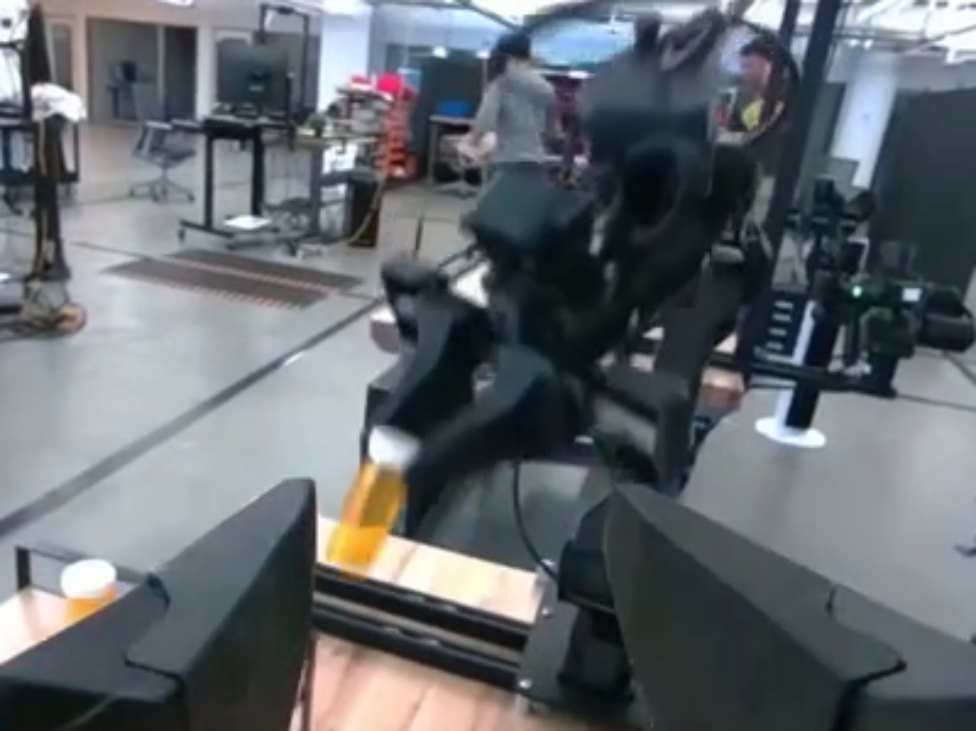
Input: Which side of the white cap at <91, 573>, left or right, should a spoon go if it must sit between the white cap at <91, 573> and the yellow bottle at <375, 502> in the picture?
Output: right
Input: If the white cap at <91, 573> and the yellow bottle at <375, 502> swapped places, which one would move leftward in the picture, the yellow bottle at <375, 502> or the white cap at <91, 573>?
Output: the yellow bottle
